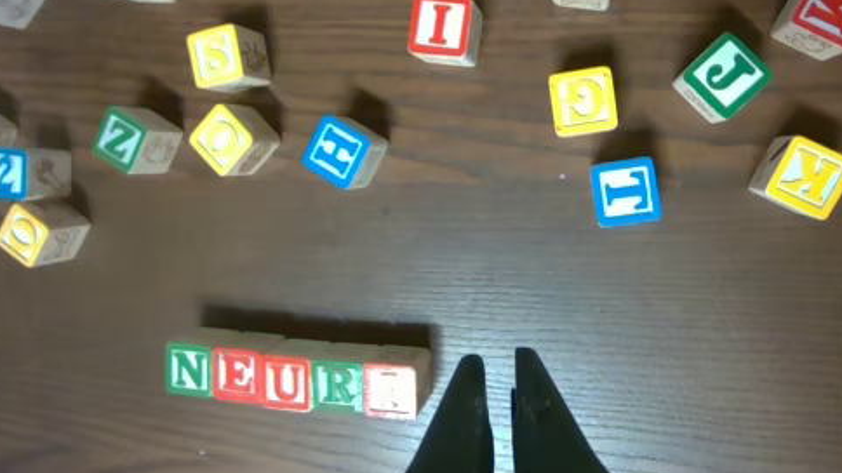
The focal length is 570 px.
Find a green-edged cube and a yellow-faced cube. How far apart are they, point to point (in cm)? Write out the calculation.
Green-edged cube: pixel (726, 75), depth: about 26.1 cm
Yellow-faced cube: pixel (583, 93), depth: about 27.4 cm
Gap in the image plane: about 6.4 cm
Depth gap = 27.4 - 26.1 = 1.3 cm
Straight-line distance = sqrt(gap in the image plane^2 + depth gap^2) = sqrt(6.4^2 + 1.3^2) = 6.5 cm
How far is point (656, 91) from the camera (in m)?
0.296
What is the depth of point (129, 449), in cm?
37.0
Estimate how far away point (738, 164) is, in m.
0.291
